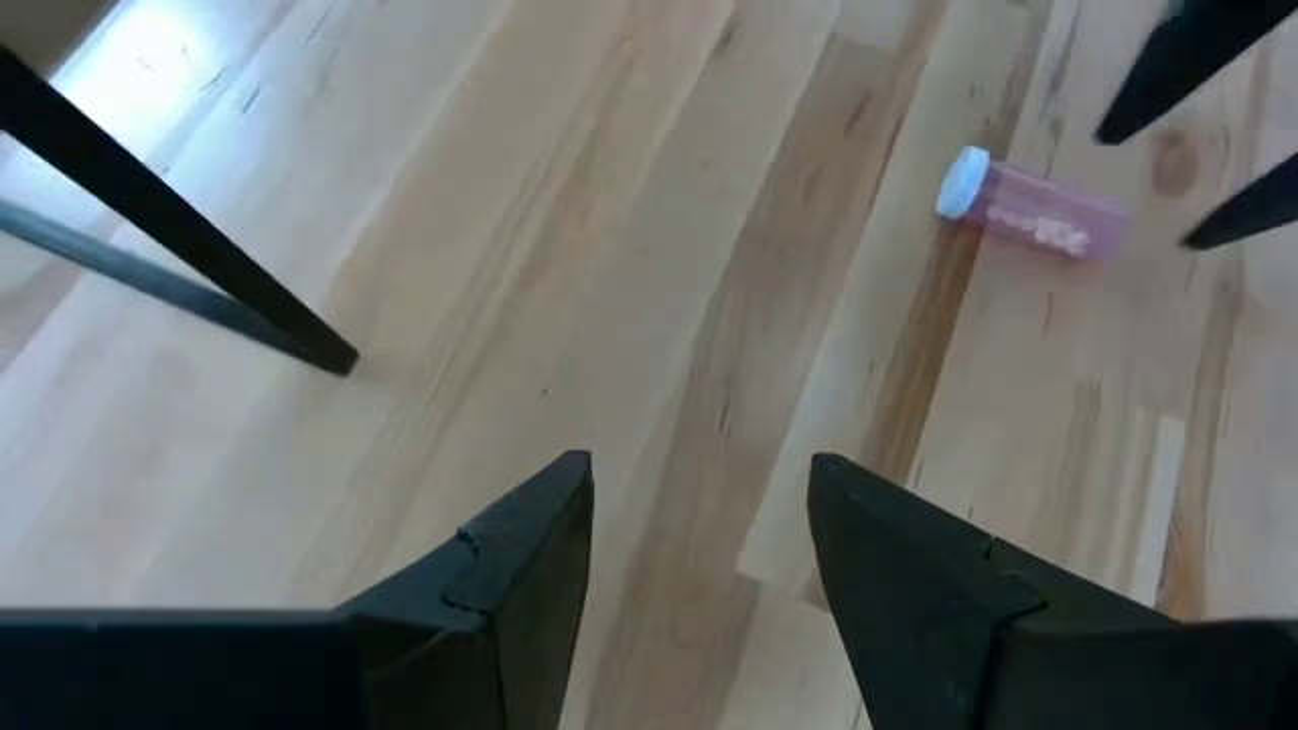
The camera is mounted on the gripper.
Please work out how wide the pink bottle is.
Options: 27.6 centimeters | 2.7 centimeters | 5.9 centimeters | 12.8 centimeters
2.7 centimeters
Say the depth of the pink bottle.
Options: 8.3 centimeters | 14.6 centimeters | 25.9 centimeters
25.9 centimeters
